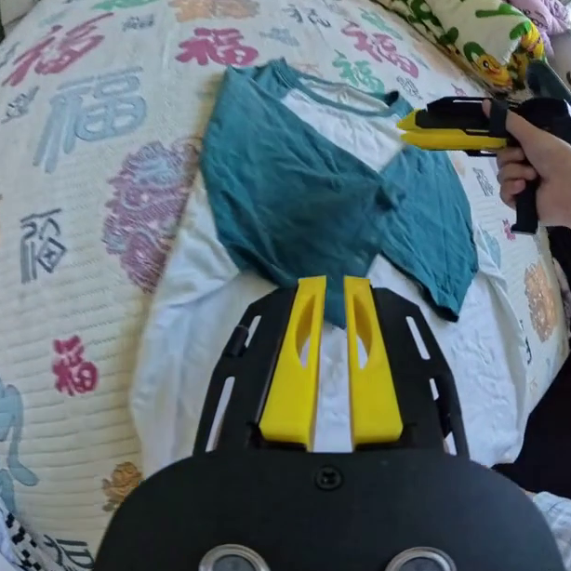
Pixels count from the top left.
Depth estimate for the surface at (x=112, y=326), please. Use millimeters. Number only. 195
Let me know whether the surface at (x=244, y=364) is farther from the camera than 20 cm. No
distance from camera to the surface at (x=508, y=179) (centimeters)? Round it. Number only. 16
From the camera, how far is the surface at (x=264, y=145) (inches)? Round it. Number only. 10
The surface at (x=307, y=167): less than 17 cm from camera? No
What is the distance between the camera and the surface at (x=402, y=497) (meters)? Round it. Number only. 0.04
